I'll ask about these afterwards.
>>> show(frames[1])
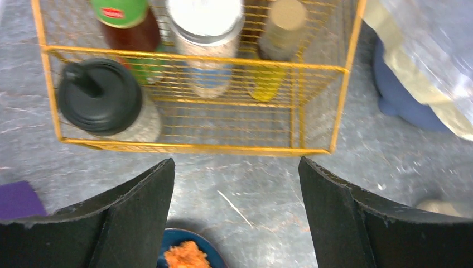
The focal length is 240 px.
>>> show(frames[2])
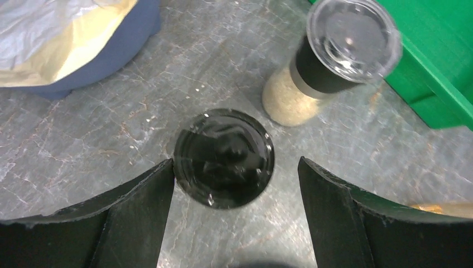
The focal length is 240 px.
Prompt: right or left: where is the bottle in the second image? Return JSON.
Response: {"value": "right"}

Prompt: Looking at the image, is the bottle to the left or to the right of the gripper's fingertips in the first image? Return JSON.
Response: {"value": "left"}

